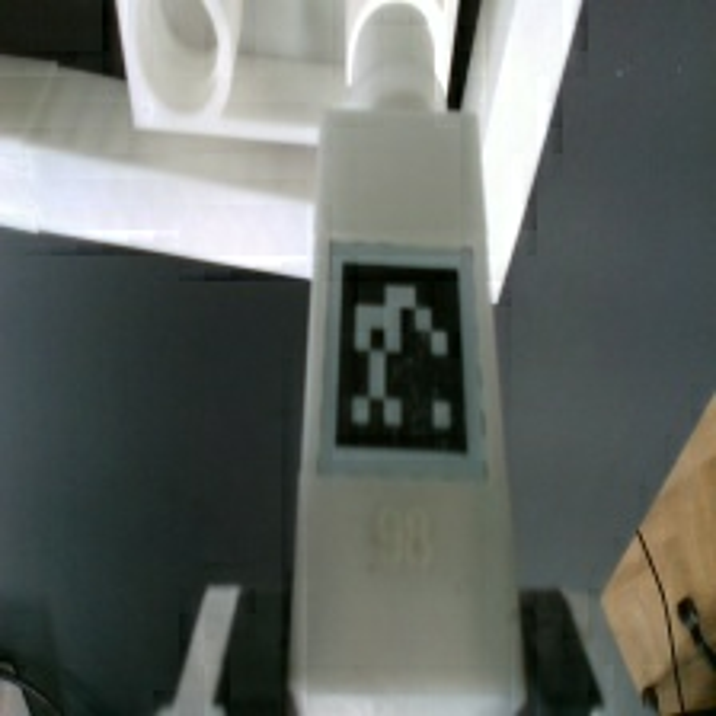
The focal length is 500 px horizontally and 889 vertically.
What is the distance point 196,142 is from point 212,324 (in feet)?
0.23

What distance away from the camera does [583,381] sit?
0.27 metres

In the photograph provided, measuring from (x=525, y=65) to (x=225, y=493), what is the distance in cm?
21.1

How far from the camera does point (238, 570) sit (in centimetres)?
32.8

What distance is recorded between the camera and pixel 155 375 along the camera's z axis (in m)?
0.25

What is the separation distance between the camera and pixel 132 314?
237 mm

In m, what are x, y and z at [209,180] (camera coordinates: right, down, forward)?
(-0.053, -0.034, 0.176)

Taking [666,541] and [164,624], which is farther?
[666,541]

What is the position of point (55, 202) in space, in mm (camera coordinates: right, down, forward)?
(-107, -29, 176)

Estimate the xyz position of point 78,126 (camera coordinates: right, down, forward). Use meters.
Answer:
(-0.098, -0.044, 0.175)

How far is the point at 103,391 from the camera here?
0.26 metres

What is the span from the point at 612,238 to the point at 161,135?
0.19 meters

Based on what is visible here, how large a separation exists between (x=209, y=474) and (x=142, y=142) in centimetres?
13.7

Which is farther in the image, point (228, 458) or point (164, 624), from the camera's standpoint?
point (164, 624)

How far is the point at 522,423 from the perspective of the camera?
0.911 ft

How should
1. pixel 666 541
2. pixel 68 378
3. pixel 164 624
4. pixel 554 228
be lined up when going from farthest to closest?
pixel 666 541 > pixel 164 624 > pixel 68 378 > pixel 554 228

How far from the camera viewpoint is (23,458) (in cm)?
27.5

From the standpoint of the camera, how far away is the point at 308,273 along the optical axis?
19.2 centimetres

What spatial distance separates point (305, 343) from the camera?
0.817ft

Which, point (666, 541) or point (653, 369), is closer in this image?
point (653, 369)

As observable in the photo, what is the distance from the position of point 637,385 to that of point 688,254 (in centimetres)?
5.0

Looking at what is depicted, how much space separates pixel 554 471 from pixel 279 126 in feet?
0.68

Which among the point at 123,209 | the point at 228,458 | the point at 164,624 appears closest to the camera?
the point at 123,209
